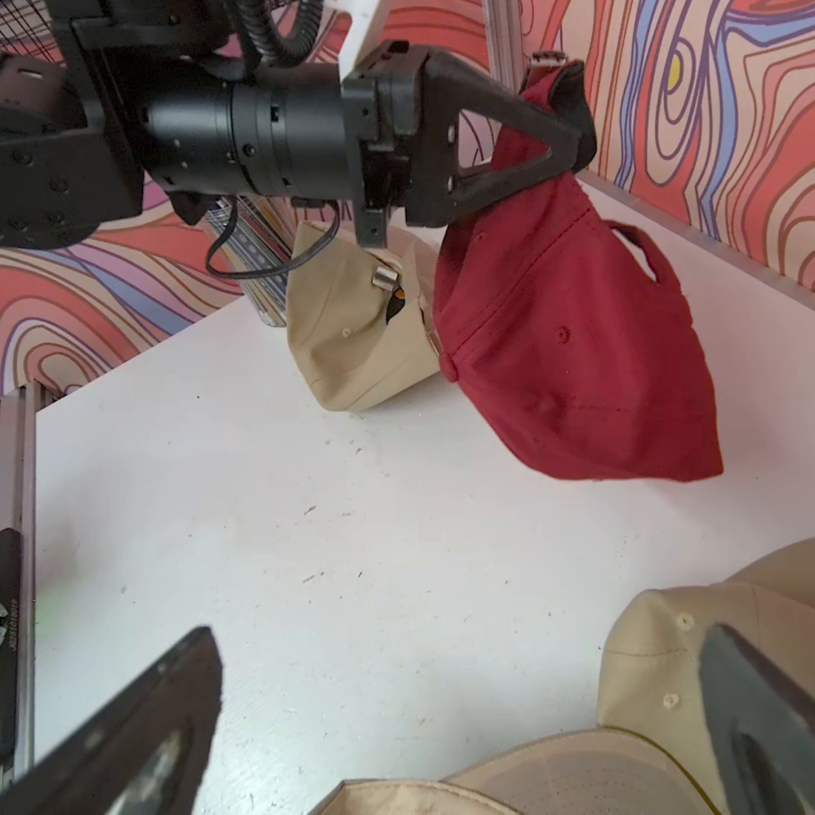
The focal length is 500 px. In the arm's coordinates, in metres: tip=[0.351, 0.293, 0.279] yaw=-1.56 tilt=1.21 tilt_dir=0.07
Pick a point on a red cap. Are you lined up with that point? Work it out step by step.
Red cap: at (579, 356)
Going straight down, the gripper lands at: (526, 779)
Offset right in the image ~ 0.044 m
Offset up in the image ~ 0.151 m
Image right, in the arm's axes = (cos(yaw), sin(yaw)) = (cos(-1.56), sin(-1.56)) = (0.011, -1.000)
Image up, in the arm's axes = (-sin(yaw), cos(yaw)) = (1.000, 0.011)
Move = offset right * image right + offset up * image up = 0.044 * (0.011, -1.000) + 0.151 * (1.000, 0.011) = (0.151, -0.042) m
Goal = tip + move = (0.351, 0.293) + (0.151, -0.042) = (0.502, 0.251) m
Length of the move = sqrt(0.151**2 + (-0.042)**2) = 0.157 m
Lined up (within 0.02 m)? 0.157 >= 0.02, so no
